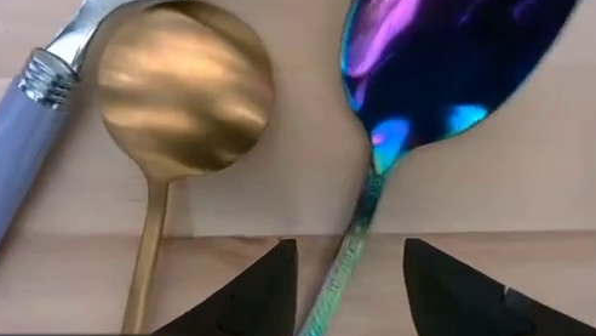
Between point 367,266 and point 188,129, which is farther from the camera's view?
point 367,266

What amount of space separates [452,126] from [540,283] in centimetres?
6.3

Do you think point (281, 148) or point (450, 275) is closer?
point (450, 275)

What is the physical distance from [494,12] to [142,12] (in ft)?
0.257

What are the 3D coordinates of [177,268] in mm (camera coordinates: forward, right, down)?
(121, -37, 31)

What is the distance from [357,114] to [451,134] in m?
0.024

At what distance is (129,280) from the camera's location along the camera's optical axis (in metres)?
0.124

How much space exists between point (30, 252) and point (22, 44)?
0.062 m

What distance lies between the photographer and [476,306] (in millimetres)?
67

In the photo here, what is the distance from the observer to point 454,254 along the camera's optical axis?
4.50 inches

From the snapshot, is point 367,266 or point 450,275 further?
point 367,266

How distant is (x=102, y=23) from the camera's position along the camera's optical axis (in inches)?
3.77

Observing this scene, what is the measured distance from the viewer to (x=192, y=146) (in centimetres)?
9.8

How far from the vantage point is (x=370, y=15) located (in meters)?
0.088

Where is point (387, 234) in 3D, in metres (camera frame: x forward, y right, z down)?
(0.113, 0.026, 0.019)

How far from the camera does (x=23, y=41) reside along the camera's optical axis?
0.327ft

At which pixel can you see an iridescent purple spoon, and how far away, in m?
(456, 49), 0.088 m

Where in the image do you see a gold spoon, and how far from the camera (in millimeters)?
(183, 86), 93 millimeters

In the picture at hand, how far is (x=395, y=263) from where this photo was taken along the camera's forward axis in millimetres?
117
